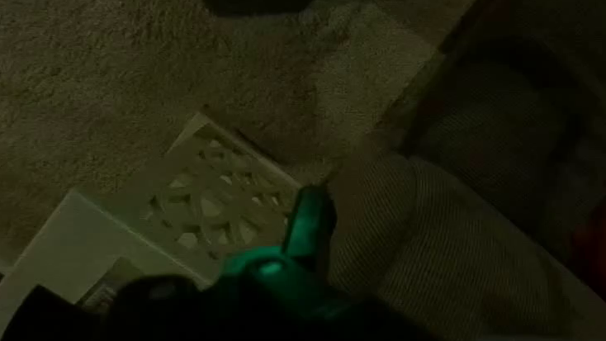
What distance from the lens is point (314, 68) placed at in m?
1.268

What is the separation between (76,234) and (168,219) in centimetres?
12.8

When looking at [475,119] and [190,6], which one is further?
[190,6]

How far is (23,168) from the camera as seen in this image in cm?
128.8

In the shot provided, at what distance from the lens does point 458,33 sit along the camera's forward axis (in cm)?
123.4

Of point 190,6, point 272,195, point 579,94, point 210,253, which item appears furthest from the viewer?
point 190,6

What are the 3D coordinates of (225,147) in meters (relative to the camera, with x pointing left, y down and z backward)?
(0.139, -0.043, -1.140)

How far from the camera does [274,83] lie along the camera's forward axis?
4.175 ft

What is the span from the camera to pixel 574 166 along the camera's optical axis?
895 millimetres

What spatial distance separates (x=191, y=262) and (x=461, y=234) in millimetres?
332

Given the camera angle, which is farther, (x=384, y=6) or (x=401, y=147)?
(x=384, y=6)

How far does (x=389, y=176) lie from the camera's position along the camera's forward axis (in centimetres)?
82.0

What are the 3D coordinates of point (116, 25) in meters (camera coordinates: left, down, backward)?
(0.363, -0.289, -1.241)

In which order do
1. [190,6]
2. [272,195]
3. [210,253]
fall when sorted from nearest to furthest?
1. [210,253]
2. [272,195]
3. [190,6]

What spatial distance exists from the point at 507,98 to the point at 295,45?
0.524 meters

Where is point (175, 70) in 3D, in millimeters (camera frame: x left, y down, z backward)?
(255, -204, -1262)

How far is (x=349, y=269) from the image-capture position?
726 millimetres

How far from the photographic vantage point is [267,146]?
1300 mm

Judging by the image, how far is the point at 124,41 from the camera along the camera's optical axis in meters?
1.247

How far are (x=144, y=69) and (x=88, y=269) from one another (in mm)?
778

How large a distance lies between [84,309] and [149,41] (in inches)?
32.02

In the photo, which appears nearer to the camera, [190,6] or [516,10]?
[516,10]

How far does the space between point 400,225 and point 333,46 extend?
2.013ft
